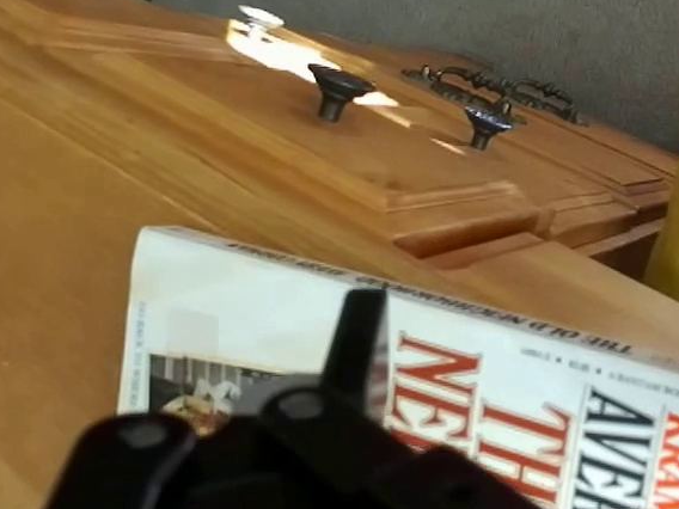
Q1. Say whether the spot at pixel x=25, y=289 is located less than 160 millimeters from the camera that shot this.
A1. no

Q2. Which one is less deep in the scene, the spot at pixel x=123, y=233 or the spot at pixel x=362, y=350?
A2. the spot at pixel x=362, y=350

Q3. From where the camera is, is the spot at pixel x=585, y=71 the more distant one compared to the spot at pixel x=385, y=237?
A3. yes

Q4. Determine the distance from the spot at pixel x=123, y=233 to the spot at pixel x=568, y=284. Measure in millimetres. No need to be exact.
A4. 149 millimeters

